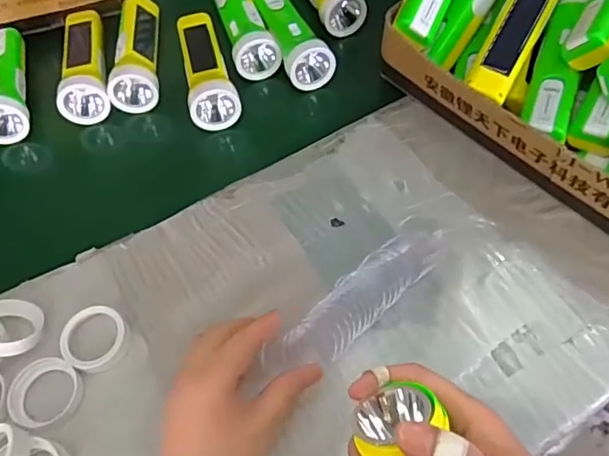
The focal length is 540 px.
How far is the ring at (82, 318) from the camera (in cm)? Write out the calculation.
Edges: (94, 305), (93, 372)
True size ≈ 5.5 cm
Size in pixels = √((94 − 93)² + (372 − 305)²) = 67 px
Distance = focal length × true size ÷ size in pixels = 540 × 5.5 ÷ 67 = 44.3 cm
